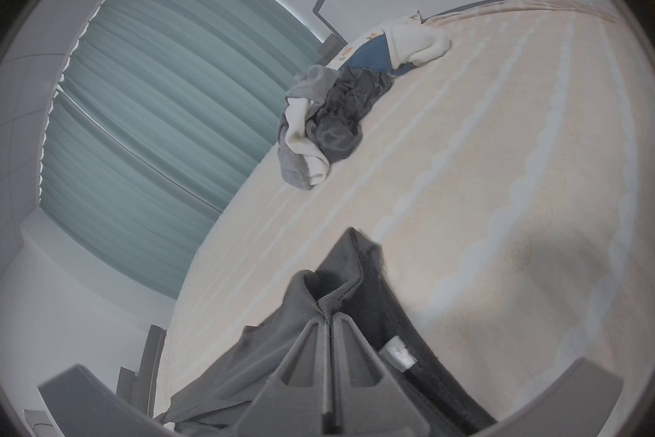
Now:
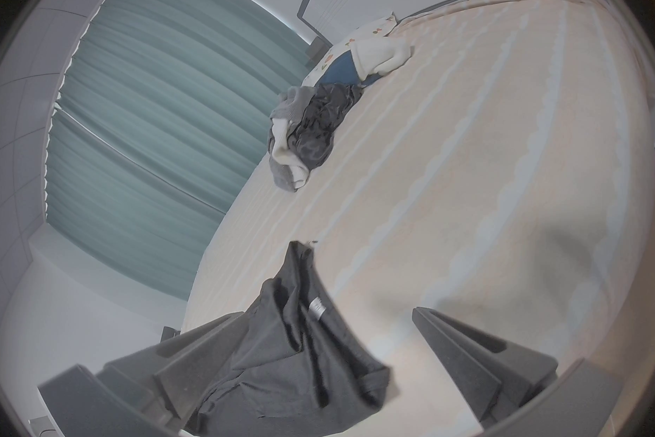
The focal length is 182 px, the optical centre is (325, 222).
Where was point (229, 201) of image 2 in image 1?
[226, 199]
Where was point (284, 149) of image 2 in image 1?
[300, 135]
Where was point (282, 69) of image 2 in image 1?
[293, 65]
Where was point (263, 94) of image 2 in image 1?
[271, 90]
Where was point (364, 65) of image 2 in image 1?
[399, 51]
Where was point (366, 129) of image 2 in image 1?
[410, 117]
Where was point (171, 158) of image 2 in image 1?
[170, 150]
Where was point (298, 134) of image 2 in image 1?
[319, 119]
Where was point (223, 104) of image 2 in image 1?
[228, 97]
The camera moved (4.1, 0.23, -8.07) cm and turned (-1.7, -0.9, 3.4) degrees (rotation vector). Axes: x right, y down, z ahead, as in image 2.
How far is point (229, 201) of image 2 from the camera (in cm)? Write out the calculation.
In image 1: (226, 199)
Lens distortion: too large to triangulate
Estimated depth ≈ 165.5 cm
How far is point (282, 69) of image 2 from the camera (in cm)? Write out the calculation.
In image 1: (293, 65)
Lens distortion: too large to triangulate
Estimated depth ≈ 121.8 cm
